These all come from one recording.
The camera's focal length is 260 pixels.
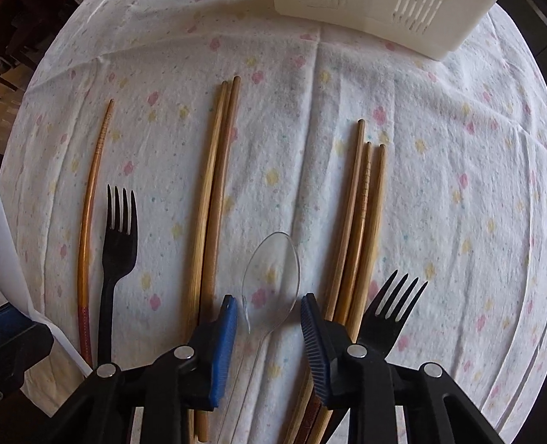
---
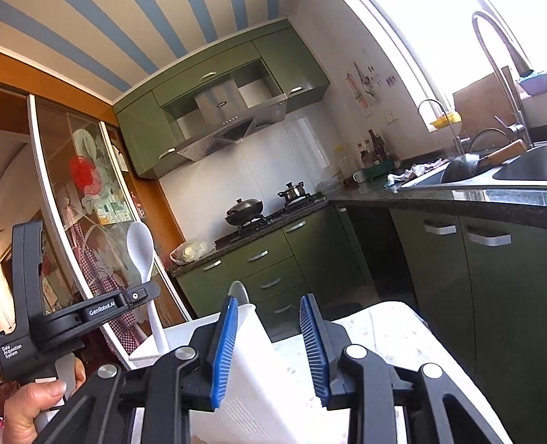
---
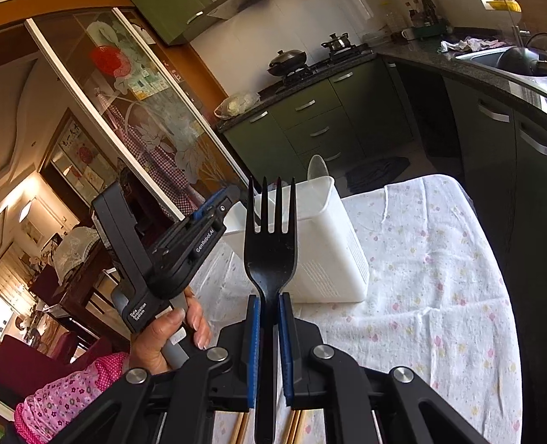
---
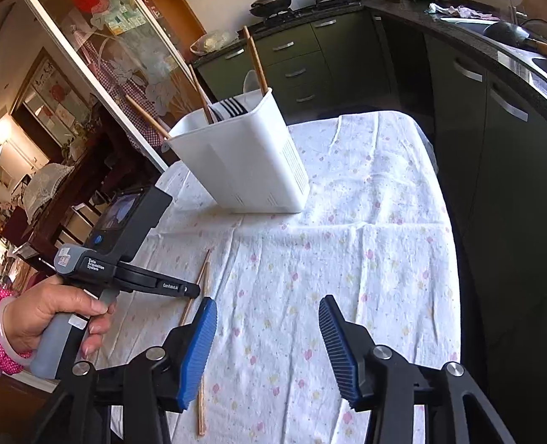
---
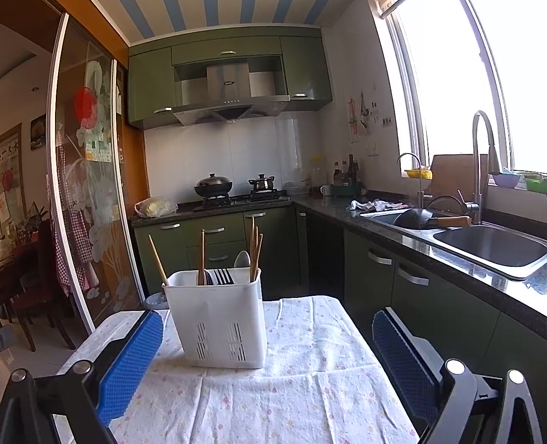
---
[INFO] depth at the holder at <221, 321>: 13.8 inches
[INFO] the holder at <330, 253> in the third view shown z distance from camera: 10.2 inches
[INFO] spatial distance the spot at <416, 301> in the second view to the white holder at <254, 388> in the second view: 38.8 inches
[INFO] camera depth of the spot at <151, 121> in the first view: 5.7 inches
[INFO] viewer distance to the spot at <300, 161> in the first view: 5.3 inches
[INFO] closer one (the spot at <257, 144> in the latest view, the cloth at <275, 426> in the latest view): the cloth at <275, 426> in the latest view
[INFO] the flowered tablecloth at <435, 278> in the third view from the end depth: 10.6 inches
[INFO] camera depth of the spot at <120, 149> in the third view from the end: 40.3 inches
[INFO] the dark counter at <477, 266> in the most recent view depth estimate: 17.4 inches
